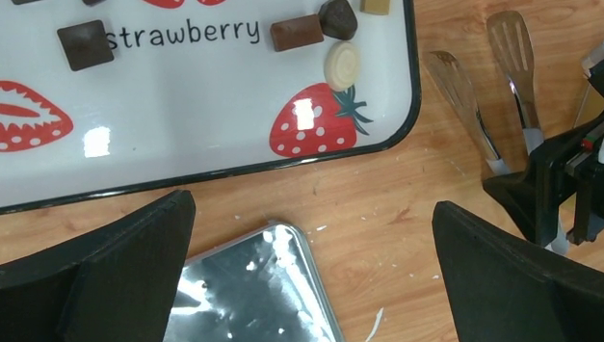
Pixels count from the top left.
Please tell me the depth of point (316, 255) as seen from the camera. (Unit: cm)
About 35.0 cm.
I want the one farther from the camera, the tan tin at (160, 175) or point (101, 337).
I can't find the tan tin in this picture.
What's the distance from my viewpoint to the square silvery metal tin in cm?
33.7 cm, roughly.
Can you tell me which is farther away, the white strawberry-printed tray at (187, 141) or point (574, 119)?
Point (574, 119), I'd say.
